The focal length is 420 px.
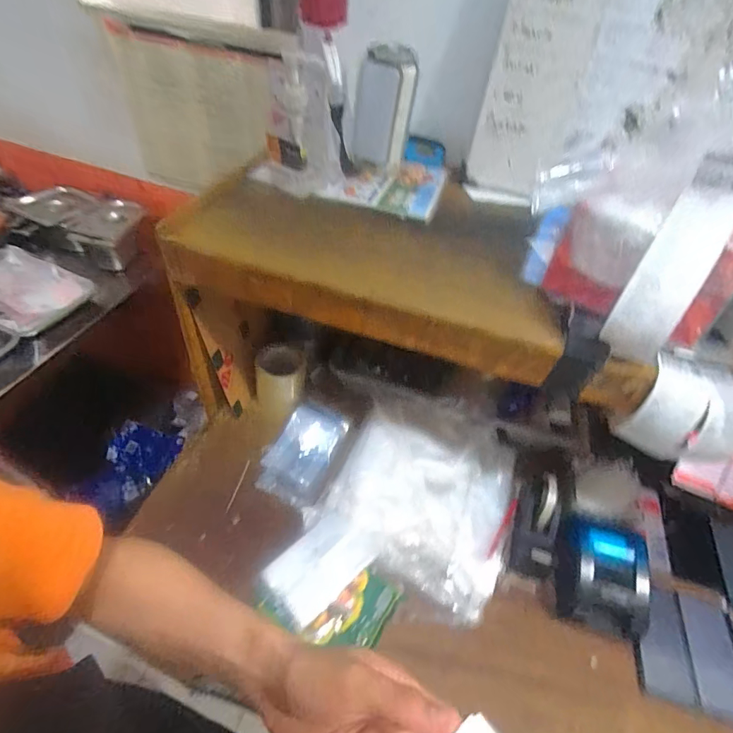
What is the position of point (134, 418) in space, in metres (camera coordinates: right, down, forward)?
(-0.750, 0.168, 1.342)

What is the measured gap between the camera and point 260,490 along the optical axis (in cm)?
72.5

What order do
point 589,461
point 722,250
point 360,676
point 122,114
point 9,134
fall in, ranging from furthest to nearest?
point 9,134, point 122,114, point 589,461, point 722,250, point 360,676

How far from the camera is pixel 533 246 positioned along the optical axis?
642 mm

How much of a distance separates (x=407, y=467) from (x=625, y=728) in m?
0.446

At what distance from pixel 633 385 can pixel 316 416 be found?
0.538 m

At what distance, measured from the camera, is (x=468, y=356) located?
1.706 feet

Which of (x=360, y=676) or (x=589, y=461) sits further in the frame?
(x=589, y=461)

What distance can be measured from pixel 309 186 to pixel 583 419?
0.631m

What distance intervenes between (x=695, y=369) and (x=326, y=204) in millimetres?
527

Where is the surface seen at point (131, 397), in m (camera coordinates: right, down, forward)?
(-0.744, 0.097, 1.316)

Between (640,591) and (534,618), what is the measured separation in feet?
0.592

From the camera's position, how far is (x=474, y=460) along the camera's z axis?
753mm

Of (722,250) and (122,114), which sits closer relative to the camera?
(722,250)

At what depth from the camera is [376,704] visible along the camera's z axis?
238 millimetres

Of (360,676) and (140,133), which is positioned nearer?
(360,676)

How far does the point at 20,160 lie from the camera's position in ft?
3.474

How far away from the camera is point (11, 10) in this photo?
775mm

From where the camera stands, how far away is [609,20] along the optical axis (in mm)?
594

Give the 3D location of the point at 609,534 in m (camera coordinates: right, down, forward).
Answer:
(0.397, 0.274, 0.678)

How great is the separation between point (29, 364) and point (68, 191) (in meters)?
0.472

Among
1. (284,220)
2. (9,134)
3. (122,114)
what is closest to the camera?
(284,220)

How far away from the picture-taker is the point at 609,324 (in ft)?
1.465
